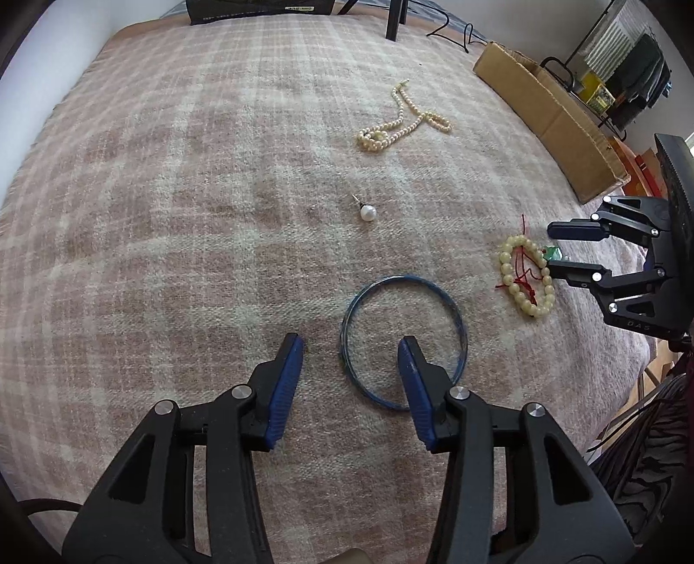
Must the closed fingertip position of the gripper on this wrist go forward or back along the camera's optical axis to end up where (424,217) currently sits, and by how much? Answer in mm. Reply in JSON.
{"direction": "forward", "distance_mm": 25}

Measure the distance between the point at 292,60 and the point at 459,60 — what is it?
0.28m

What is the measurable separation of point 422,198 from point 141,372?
0.19 meters

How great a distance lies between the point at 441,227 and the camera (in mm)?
156

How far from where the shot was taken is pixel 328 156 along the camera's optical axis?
0.16m

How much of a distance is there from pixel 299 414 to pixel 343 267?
74 mm

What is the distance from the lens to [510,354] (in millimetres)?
138

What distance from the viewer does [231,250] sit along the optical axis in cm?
12.4

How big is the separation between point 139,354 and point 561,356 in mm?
266

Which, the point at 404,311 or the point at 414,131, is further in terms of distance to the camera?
the point at 414,131

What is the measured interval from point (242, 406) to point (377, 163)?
0.505 ft

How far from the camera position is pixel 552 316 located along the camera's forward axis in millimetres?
155

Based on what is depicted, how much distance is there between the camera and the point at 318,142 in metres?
0.16

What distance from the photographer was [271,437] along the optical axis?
6.7 cm

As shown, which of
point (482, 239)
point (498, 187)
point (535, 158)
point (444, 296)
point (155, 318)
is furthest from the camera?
point (535, 158)

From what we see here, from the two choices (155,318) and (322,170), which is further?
(322,170)

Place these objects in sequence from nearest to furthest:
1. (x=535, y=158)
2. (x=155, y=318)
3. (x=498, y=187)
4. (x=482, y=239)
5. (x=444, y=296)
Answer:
(x=155, y=318) < (x=444, y=296) < (x=482, y=239) < (x=498, y=187) < (x=535, y=158)

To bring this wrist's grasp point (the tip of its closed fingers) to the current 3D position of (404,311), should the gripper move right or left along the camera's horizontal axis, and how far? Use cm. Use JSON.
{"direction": "right", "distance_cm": 2.9}

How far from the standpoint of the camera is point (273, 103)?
165mm

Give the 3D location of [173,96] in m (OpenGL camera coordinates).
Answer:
(-0.145, 0.148, -0.150)

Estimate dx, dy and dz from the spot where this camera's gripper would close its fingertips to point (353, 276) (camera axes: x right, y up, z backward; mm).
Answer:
(3, 33, -3)

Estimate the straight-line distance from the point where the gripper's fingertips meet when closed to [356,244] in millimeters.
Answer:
52

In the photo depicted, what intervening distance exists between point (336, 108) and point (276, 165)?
0.245 ft

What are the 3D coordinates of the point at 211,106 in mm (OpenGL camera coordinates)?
(-102, 125, -153)

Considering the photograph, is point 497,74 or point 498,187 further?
point 497,74

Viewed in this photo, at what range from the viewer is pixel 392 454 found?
10.8 cm

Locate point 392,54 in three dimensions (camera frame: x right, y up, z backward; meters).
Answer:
(0.055, 0.265, -0.240)
